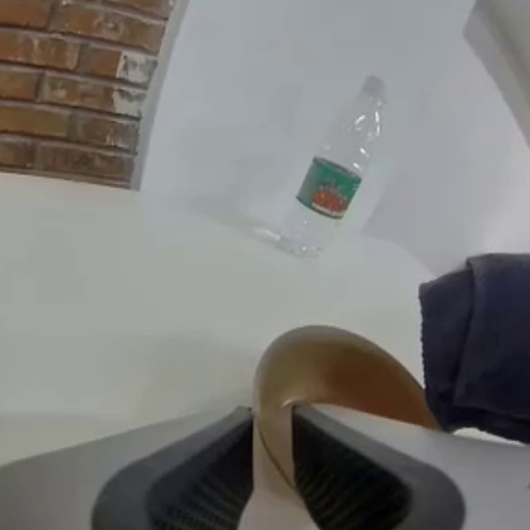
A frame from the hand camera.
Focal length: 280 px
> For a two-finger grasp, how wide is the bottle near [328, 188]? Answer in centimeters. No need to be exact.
I'd estimate 6 centimeters.
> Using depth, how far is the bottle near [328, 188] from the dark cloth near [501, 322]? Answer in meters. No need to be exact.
The distance is about 0.23 meters.
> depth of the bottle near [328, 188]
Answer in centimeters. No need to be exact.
I'd estimate 30 centimeters.
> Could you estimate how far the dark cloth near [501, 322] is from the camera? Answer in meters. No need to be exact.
Maybe 0.10 meters.
